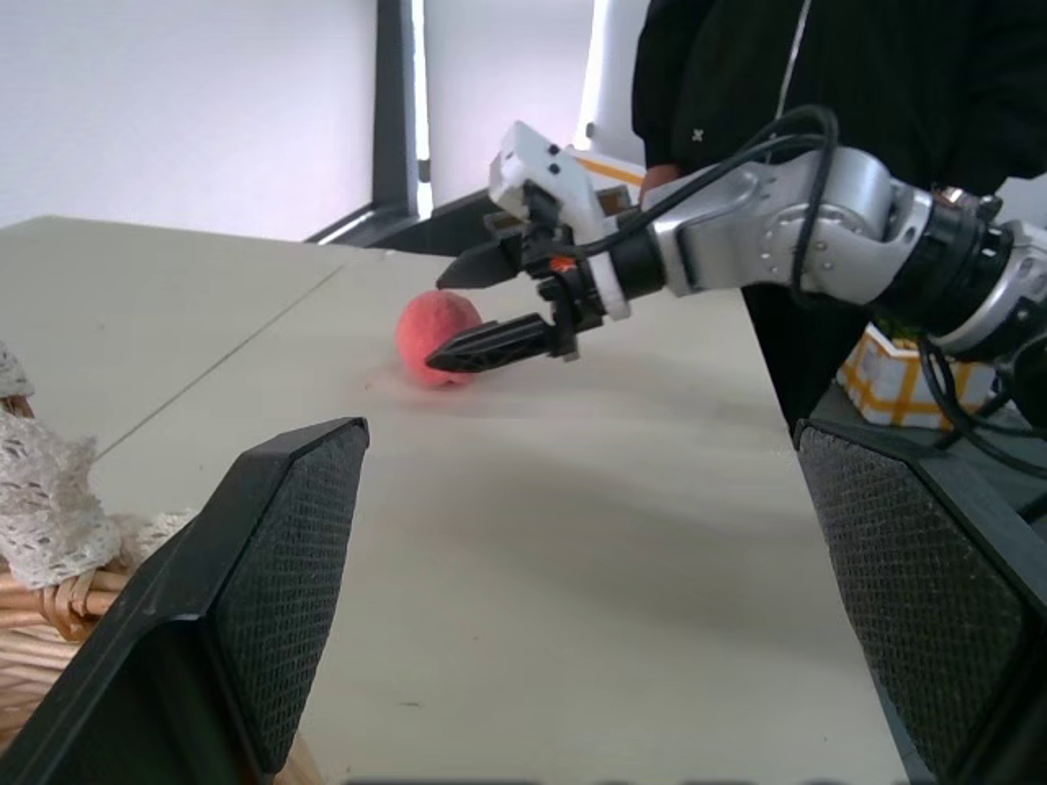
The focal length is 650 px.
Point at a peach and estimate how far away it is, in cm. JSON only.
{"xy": [427, 336], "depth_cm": 40.4}
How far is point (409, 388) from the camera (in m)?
0.422
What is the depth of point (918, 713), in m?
0.070
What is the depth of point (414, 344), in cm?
40.7
